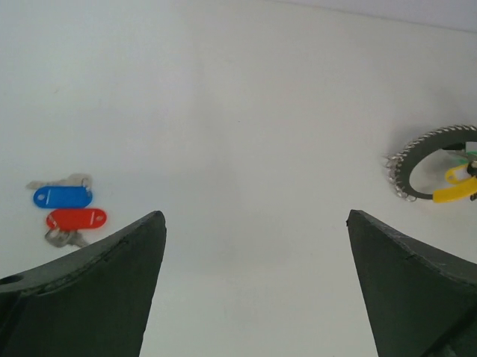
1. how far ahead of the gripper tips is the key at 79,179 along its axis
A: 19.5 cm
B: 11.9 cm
B
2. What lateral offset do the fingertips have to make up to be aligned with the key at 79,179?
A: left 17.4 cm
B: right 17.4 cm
A
